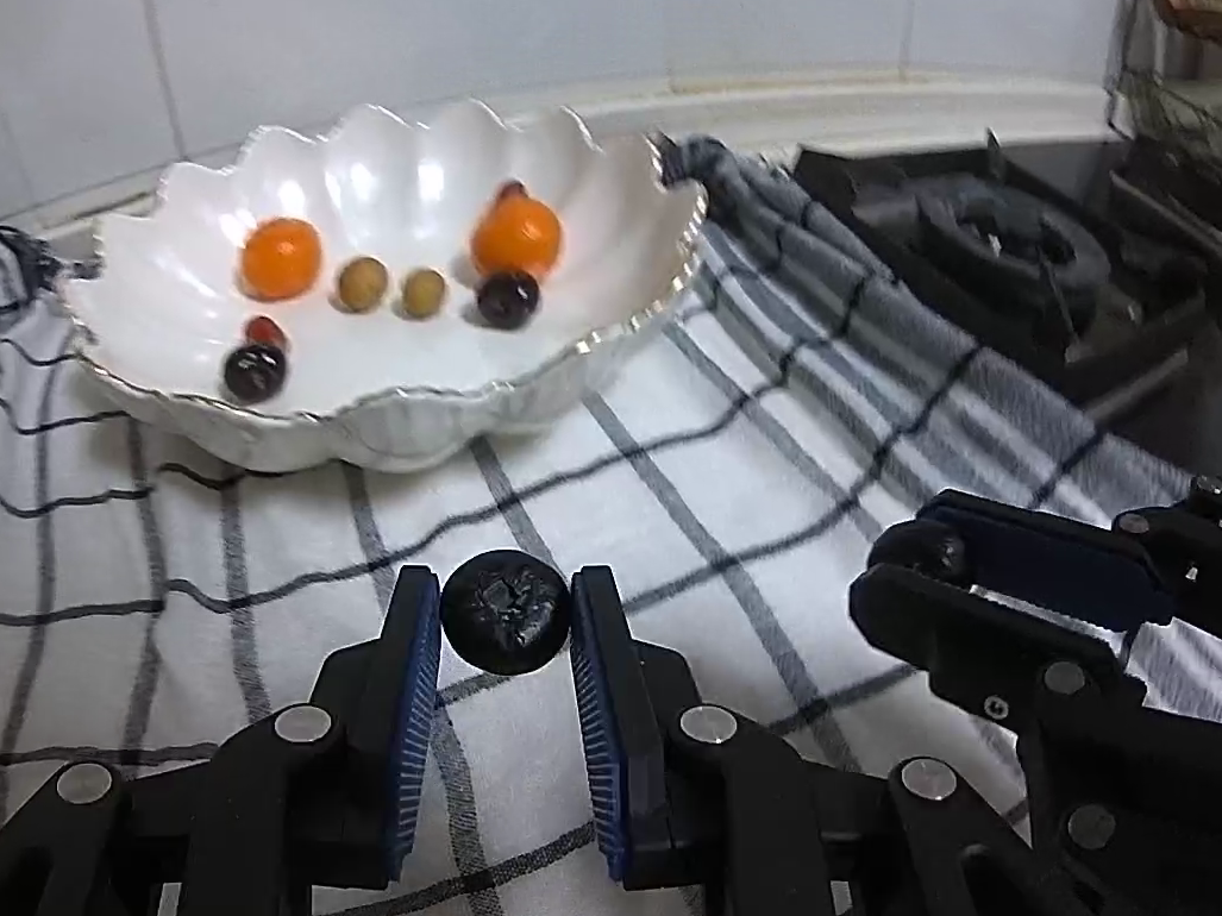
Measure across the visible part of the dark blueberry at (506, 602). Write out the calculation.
True span: about 2.2 cm
Endpoints: (506, 550), (506, 677)
Apparent span = 677 - 550 = 127 px
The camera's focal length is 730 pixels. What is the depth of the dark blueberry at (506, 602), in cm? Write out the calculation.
Distance from the camera = focal length * true span / apparent span = 730 * 2.2 / 127 = 12.6 cm
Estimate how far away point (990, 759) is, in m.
0.167
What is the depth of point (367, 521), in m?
0.261
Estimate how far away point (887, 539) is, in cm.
13.2
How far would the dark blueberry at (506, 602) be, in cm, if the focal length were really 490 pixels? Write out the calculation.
Distance from the camera = focal length * true span / apparent span = 490 * 2.2 / 127 = 8.5 cm
